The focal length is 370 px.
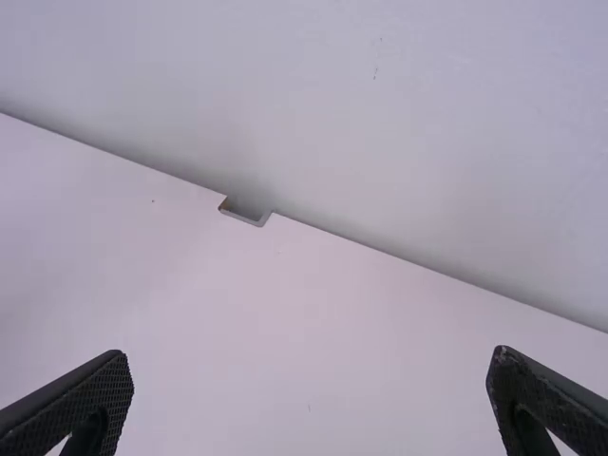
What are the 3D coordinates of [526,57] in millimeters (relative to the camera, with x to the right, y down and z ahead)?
(175, -138, 291)

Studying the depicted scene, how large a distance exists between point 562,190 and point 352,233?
231 mm

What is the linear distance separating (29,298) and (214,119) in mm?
274

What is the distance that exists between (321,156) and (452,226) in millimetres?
169

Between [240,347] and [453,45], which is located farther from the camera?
[240,347]

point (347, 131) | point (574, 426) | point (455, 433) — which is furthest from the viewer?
point (347, 131)

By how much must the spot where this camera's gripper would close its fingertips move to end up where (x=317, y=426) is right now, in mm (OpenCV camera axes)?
(10, 132, 225)

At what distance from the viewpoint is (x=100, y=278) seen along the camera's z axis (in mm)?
390

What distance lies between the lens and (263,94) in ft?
1.325

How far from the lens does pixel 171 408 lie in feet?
1.037

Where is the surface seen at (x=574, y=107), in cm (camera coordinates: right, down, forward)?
(21.9, -10.2, 30.0)

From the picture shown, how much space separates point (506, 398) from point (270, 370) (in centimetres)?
28.8

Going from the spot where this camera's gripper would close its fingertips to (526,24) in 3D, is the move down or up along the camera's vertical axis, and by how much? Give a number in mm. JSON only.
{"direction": "up", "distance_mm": 191}

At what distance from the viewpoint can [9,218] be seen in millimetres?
429

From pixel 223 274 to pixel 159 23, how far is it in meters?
0.279

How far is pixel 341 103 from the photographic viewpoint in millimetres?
376

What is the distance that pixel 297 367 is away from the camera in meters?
0.353

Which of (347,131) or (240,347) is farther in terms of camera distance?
(347,131)

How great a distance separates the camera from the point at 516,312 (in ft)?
1.389

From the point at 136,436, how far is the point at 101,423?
0.865ft

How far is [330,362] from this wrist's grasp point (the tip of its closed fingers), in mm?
280

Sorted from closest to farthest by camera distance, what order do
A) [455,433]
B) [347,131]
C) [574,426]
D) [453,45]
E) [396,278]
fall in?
[574,426]
[453,45]
[455,433]
[347,131]
[396,278]

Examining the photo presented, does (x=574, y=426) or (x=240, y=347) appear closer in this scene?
(x=574, y=426)

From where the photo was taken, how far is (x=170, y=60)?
421 mm

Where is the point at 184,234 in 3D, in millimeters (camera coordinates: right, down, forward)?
(-144, 2, 444)

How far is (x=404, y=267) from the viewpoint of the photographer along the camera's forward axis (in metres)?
0.449

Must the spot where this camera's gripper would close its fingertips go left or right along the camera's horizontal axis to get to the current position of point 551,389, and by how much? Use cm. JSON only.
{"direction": "right", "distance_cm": 4.6}
